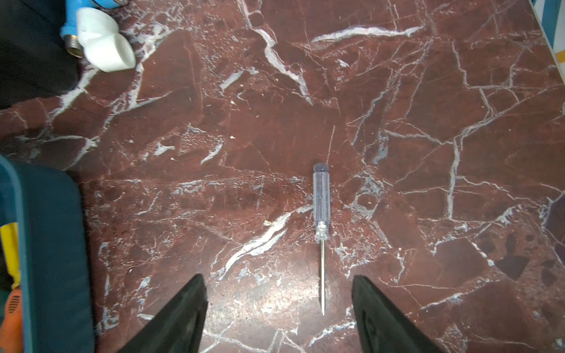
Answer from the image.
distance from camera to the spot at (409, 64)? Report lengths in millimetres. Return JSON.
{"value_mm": 230}
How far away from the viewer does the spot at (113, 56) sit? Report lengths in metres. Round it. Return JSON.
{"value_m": 0.22}
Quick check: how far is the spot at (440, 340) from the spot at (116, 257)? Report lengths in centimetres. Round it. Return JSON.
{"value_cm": 35}
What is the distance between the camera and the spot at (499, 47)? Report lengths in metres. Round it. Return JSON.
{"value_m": 0.23}
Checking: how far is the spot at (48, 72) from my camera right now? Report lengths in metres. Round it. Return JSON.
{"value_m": 0.22}
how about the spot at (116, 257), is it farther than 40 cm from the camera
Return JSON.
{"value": false}
